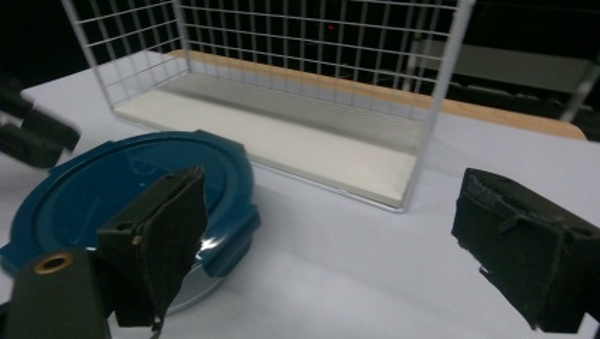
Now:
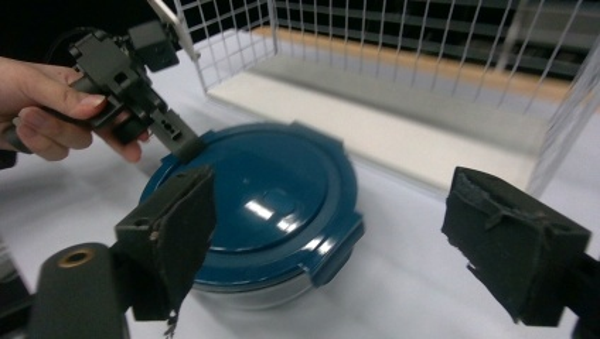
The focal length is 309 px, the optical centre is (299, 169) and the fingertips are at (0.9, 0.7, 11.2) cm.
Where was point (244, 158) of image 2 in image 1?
[142, 164]
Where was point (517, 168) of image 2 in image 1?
[402, 164]
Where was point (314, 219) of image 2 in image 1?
[211, 214]
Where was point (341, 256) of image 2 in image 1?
[237, 247]
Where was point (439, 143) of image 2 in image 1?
[338, 147]
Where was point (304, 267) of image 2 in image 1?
[200, 259]
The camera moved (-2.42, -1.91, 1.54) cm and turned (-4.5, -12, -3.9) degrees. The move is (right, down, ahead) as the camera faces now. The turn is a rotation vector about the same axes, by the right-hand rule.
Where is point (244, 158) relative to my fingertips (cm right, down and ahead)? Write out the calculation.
Same point in image 1: (142, 164)
Lens distortion: small
Corrected for the turn = (142, 164) rotated by (4.5, 12, 3.9) degrees = (217, 133)
Shift in x = 217 - 244 = -27 px
Pixels from centre = 217 - 299 = -82 px
Depth = (focal length * move right - pixels from centre * move ahead) / shift = (309 * (-2.42) - (-82) * 1.54) / (-27) = (-747.78 - (-126.28)) / (-27) = -621.5 / (-27) = 23.0 cm
Right of the camera = (x - centre x) * depth / focal length = (244 - 299) * 23.0 / 309 = -4.1 cm
Down from the camera = (y - centre y) * depth / focal length = (158 - 169) * 23.0 / 309 = -0.8 cm
Offset = (right, down, depth) - fingertips = (-4.1, -0.8, 23.0) - (0.9, 0.7, 11.2) = (-5.0, -1.5, 11.8) cm
Is that point where the fingertips would close? no
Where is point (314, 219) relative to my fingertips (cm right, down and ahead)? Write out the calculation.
Same point in image 1: (211, 214)
Lens distortion: small
Corrected for the turn = (211, 214) rotated by (4.5, 12, 3.9) degrees = (276, 185)
Shift in x = 276 - 314 = -38 px
Pixels from centre = 276 - 299 = -23 px
Depth = (focal length * move right - pixels from centre * move ahead) / shift = (309 * (-2.42) - (-23) * 1.54) / (-38) = (-747.78 - (-35.42)) / (-38) = -712.36 / (-38) = 18.7 cm
Right of the camera = (x - centre x) * depth / focal length = (314 - 299) * 18.7 / 309 = 0.9 cm
Down from the camera = (y - centre y) * depth / focal length = (219 - 169) * 18.7 / 309 = 3.0 cm
Offset = (right, down, depth) - fingertips = (0.9, 3.0, 18.7) - (0.9, 0.7, 11.2) = (0.0, 2.3, 7.5) cm
Is that point where the fingertips would close? no
